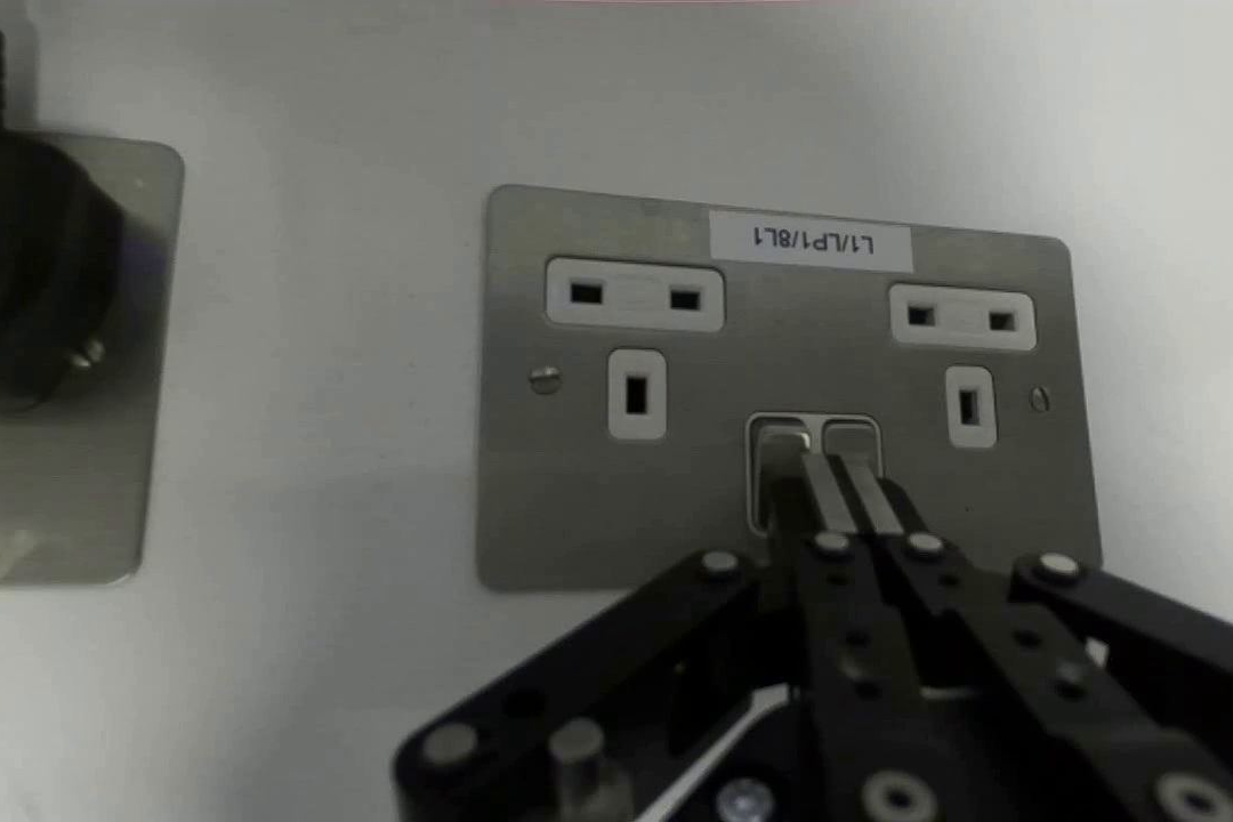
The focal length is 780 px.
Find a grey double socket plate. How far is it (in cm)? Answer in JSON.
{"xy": [599, 502], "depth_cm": 16.2}
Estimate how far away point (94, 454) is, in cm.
14.3
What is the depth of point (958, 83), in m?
0.20
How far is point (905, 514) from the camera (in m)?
0.14
